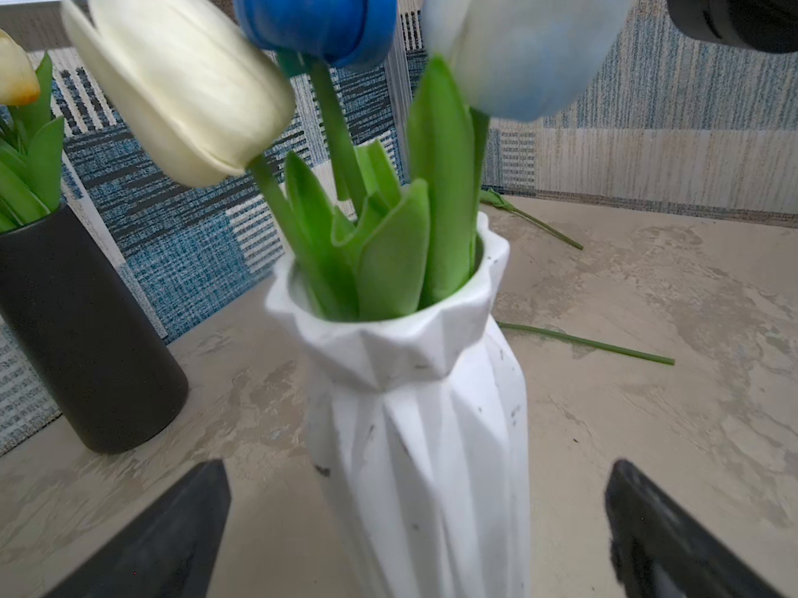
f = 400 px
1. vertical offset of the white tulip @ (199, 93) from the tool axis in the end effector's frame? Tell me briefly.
It's 78 mm up.
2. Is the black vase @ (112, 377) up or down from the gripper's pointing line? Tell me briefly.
You'd move down.
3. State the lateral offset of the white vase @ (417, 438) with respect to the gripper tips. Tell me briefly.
About 2 mm to the right, I think.
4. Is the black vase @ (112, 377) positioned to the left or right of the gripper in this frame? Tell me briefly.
Looks like left.
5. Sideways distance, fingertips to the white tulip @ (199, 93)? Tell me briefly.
Close to 43 mm to the left.
